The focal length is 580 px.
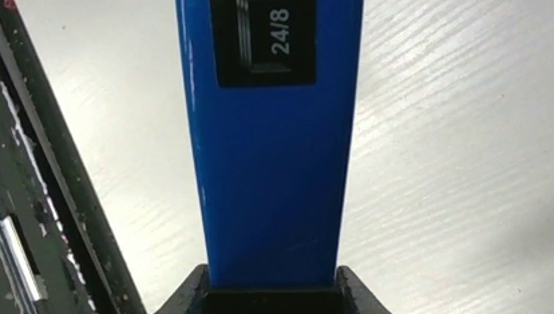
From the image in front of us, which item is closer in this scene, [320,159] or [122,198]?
[320,159]

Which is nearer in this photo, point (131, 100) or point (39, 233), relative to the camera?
point (131, 100)

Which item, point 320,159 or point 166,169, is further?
point 166,169

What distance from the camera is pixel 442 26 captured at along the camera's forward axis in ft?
0.95

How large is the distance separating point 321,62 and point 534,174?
0.22 m

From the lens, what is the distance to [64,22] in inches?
16.40

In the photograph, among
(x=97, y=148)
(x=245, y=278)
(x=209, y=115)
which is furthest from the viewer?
(x=97, y=148)

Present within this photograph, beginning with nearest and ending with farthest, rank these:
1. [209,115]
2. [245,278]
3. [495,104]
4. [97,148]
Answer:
[209,115]
[245,278]
[495,104]
[97,148]

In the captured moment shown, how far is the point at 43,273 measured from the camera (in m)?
0.43

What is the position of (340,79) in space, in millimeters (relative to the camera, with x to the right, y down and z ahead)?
(9, -11, 85)

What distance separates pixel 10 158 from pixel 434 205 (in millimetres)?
322

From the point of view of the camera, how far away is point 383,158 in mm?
304

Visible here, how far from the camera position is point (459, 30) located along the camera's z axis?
286mm

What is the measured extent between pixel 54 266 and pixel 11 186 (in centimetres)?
7.3

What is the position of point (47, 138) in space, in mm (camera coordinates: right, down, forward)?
(-169, -13, 430)

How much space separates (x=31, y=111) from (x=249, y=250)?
1.255ft

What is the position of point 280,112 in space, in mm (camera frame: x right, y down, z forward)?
(1, -6, 86)

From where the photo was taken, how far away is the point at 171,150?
0.37 m

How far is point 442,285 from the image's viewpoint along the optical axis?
288 mm

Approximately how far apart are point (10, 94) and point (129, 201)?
0.458ft

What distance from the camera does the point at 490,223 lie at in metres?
0.28

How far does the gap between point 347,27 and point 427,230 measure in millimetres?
228

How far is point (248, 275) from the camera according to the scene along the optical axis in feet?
0.36
